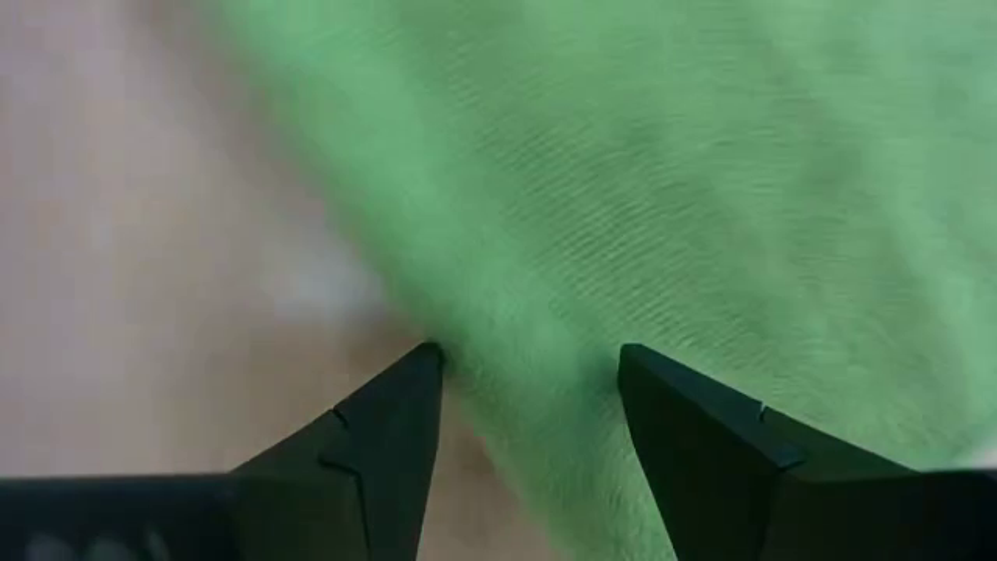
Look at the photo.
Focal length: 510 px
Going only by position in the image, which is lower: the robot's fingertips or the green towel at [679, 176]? the robot's fingertips
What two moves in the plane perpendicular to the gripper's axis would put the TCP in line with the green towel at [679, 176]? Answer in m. right 0.033 metres, up 0.037 metres
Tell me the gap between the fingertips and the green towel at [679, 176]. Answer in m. 0.055 metres
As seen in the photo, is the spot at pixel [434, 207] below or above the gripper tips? above
